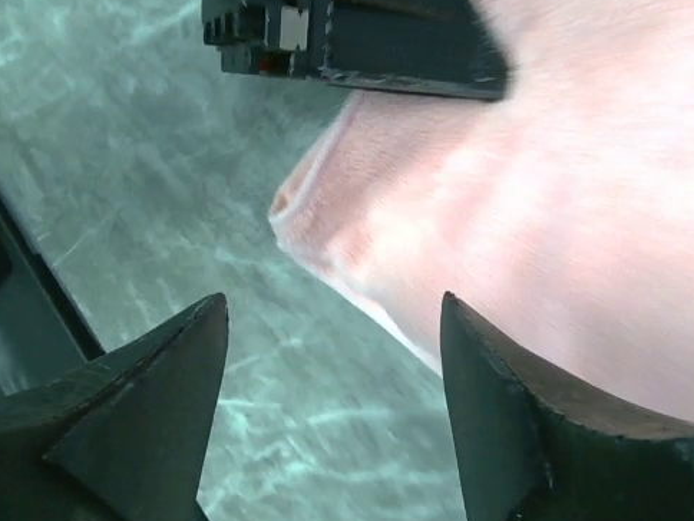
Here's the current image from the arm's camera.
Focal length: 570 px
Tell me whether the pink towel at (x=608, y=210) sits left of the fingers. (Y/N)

N

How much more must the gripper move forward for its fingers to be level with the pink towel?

5.4cm along the approach axis.

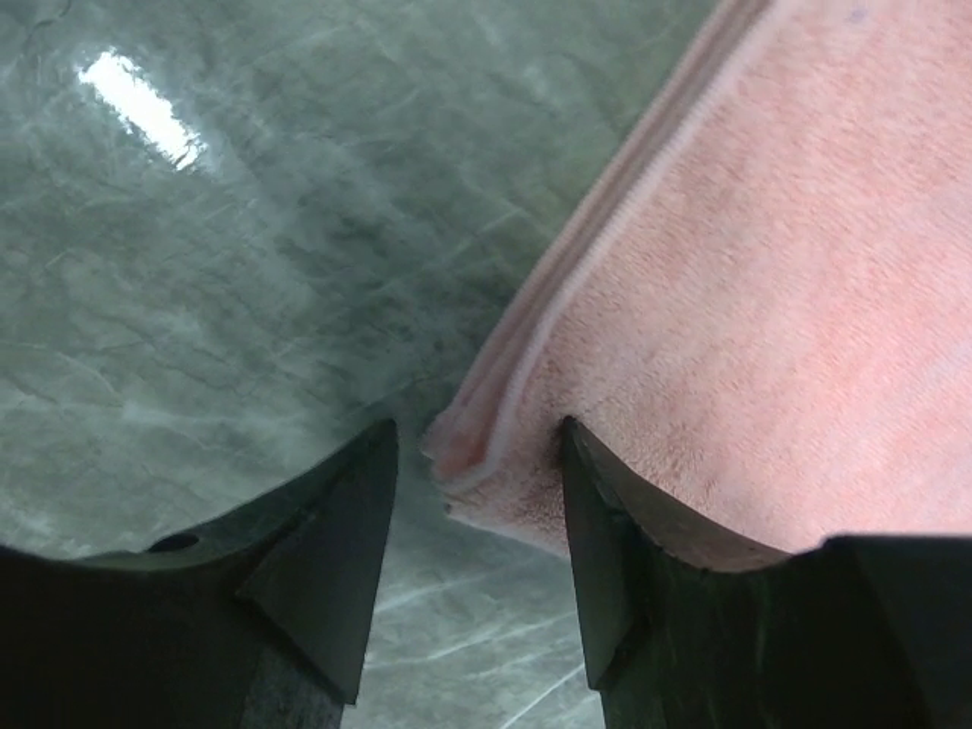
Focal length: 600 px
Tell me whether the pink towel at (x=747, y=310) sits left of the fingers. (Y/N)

N

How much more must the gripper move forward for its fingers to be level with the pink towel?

2.9cm along the approach axis.

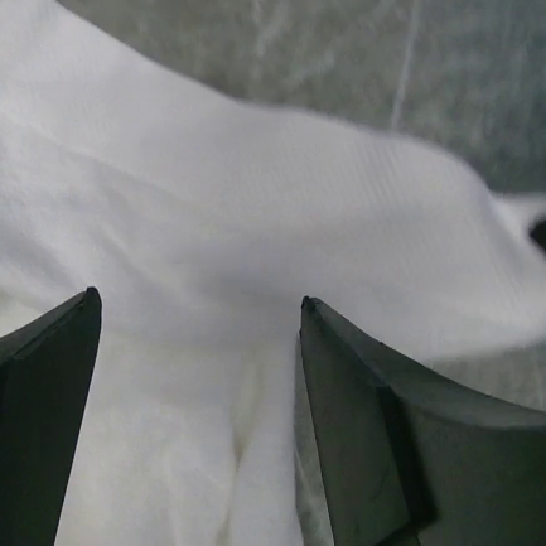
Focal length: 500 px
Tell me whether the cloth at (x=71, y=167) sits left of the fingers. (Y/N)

Y

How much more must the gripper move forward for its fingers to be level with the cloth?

14.3cm along the approach axis.

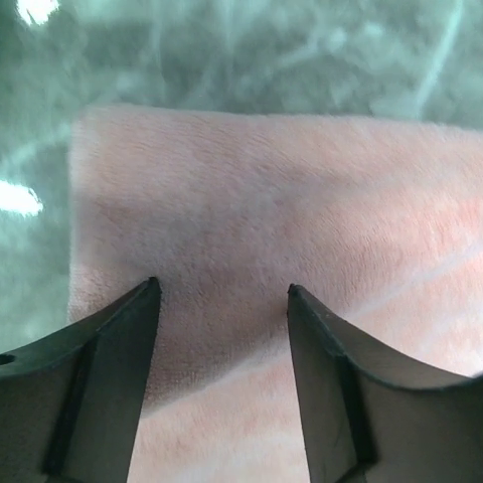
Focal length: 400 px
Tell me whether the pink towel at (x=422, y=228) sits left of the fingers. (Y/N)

N

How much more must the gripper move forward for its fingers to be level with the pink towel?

3.5cm along the approach axis.

